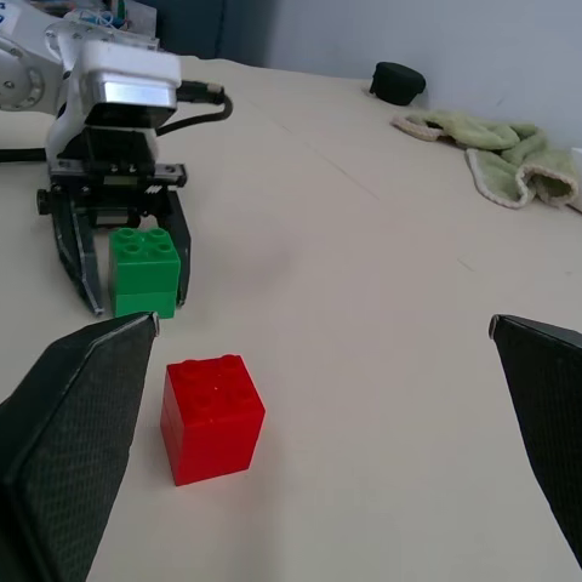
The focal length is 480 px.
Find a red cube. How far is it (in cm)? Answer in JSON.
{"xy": [211, 418], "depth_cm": 17.0}
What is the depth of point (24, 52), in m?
0.272
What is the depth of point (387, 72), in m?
0.849
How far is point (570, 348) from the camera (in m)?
0.074
